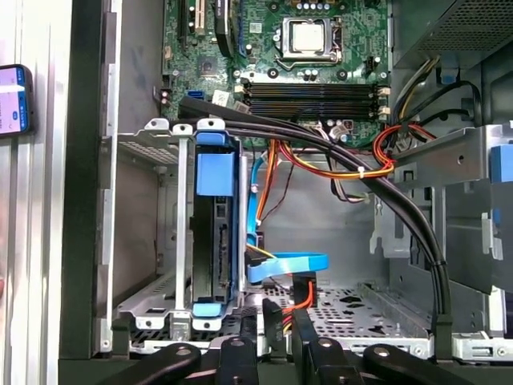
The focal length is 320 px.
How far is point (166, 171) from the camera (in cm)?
34.6
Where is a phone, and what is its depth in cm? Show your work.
Location: (17, 88)
Opposite edges: (16, 64), (16, 134)
Size in pixels = 134 - 64 = 70 px
Real size ~ 7.8 cm
Depth = focal length * real size / size in pixels = 320 * 7.8 / 70 = 35.7 cm
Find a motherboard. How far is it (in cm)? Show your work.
Location: (300, 60)
Opposite edges: (163, 73), (388, 73)
Size in pixels = 388 - 163 = 225 px
Real size ~ 24.2 cm
Depth = focal length * real size / size in pixels = 320 * 24.2 / 225 = 34.4 cm
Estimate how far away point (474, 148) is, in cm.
20.2
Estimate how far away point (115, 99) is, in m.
0.188
